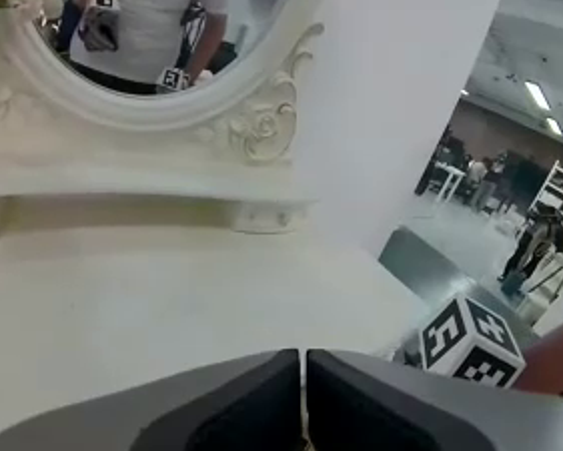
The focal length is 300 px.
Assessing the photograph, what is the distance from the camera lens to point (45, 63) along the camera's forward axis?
332 millimetres

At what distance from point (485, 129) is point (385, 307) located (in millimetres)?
4246

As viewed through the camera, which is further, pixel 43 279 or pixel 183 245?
pixel 183 245

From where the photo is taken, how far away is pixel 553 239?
2701 mm

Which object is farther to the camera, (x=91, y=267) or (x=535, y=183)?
(x=535, y=183)

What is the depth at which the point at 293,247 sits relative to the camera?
23.46 inches

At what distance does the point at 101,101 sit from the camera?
0.412 meters

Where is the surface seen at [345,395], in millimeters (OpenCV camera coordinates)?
(18, 52, 84)

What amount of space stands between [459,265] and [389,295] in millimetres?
3062

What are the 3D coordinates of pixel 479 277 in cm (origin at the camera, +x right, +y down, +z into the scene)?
(217.7, 60.9, 292.9)

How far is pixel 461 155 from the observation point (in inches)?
147.37

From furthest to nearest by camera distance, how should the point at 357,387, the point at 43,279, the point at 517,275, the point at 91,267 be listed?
1. the point at 517,275
2. the point at 91,267
3. the point at 43,279
4. the point at 357,387

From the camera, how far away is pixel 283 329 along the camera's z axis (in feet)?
1.344

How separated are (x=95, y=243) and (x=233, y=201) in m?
0.236

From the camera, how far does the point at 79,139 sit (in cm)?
42.0

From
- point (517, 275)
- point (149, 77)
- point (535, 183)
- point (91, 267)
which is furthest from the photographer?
point (535, 183)

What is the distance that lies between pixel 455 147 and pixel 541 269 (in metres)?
2.001

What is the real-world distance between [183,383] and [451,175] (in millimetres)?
4556

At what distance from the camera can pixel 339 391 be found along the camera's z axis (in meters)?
0.086

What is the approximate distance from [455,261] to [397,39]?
310.5 centimetres

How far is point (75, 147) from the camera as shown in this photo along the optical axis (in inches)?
16.58

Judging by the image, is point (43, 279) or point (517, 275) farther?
point (517, 275)

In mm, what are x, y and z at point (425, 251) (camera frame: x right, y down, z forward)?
(1540, 296, 3024)
